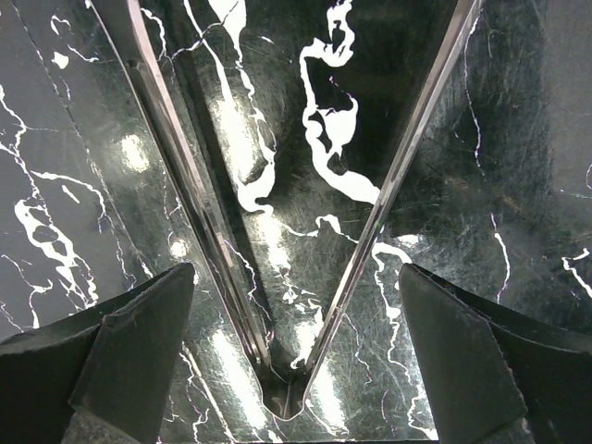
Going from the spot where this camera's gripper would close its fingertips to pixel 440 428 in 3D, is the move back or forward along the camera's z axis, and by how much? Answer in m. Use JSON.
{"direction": "back", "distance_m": 0.039}

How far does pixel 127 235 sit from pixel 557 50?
0.670 ft

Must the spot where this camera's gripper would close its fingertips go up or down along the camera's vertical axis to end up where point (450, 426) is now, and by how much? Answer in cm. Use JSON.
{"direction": "down", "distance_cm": 3.8}

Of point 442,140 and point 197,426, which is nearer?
point 442,140

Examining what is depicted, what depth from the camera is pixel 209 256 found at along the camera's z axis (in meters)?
0.189

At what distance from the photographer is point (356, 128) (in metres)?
0.148

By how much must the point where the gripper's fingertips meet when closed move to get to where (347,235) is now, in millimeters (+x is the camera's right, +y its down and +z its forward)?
(24, -15, 21)

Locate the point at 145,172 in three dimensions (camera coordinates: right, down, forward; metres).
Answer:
(-0.074, -0.026, 0.173)

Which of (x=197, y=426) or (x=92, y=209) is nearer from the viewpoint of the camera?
(x=92, y=209)

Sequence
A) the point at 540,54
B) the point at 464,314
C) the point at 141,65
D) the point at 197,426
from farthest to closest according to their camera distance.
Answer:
the point at 197,426 > the point at 141,65 > the point at 540,54 > the point at 464,314

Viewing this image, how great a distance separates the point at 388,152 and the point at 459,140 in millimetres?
28

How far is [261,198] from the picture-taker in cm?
16.9

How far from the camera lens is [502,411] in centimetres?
7.6

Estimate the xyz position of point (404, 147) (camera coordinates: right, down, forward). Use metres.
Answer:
(0.043, -0.032, 0.148)

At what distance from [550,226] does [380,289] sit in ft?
0.259

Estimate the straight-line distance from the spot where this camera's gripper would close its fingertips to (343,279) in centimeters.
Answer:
4.1

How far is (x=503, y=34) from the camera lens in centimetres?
12.6

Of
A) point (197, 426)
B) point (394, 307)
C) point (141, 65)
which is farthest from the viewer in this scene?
point (197, 426)

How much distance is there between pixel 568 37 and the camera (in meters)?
0.123

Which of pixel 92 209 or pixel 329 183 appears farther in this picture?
pixel 92 209

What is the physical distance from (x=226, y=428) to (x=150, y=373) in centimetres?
17.5

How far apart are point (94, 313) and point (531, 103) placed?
0.161 meters

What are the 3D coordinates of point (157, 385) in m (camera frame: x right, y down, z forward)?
(-0.044, 0.050, 0.112)

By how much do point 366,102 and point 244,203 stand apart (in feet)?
0.233

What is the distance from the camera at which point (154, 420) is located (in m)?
0.111

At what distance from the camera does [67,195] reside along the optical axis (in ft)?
0.612

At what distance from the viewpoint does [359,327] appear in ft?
0.633
